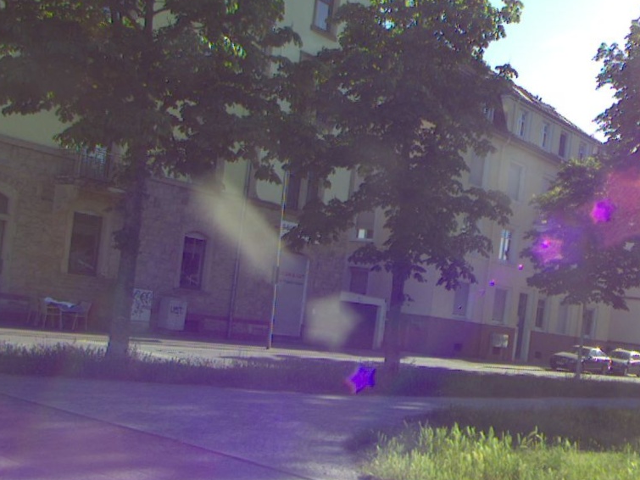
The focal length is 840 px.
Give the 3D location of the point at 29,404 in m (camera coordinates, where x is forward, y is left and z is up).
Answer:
(9.38, 3.10, -1.73)

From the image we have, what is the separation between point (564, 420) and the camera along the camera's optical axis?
1271cm

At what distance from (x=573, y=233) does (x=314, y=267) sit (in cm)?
1359

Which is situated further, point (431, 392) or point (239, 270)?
point (239, 270)

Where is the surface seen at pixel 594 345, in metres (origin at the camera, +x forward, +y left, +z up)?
(52.58, -17.96, -6.58)

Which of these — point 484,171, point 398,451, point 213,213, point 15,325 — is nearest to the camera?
point 398,451

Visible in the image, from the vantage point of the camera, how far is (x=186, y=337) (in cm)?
2990

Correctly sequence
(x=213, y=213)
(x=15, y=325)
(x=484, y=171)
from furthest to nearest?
(x=484, y=171) → (x=213, y=213) → (x=15, y=325)

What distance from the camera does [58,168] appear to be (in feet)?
88.1

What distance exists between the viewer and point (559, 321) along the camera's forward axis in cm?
4964

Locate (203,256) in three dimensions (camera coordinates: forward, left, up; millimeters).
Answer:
(30894, 4088, -624)

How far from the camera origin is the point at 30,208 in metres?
26.2

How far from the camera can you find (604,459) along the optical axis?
9294mm

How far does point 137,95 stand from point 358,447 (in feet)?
24.0

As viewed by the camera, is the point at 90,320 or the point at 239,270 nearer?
the point at 90,320

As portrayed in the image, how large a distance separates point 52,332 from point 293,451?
60.7 feet

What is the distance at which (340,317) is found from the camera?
3657 centimetres

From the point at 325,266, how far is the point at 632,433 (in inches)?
888

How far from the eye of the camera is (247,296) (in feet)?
105

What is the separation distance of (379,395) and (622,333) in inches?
1955

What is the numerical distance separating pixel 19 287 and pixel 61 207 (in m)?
2.59

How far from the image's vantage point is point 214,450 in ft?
25.4

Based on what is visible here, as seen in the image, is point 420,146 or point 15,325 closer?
point 420,146
